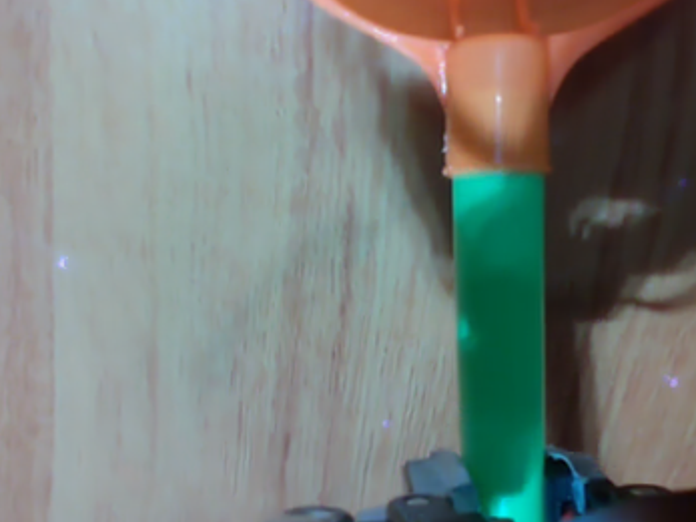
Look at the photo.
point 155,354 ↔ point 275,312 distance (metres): 0.046
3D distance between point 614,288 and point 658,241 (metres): 0.020
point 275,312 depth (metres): 0.290
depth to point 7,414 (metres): 0.324
